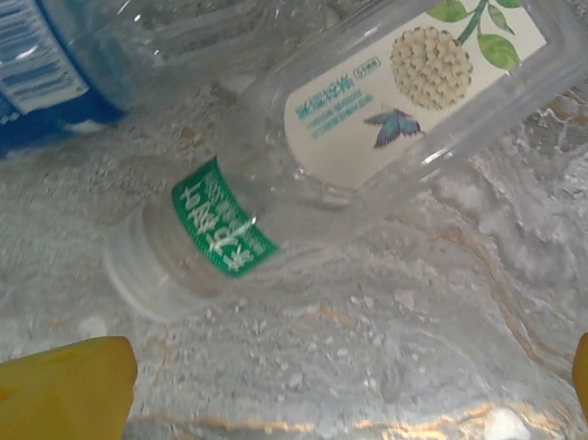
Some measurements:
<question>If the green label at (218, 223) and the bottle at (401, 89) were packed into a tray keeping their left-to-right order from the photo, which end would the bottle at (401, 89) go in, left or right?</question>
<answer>right</answer>
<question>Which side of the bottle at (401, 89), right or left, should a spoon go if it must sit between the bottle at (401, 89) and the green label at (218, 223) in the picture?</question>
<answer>left</answer>
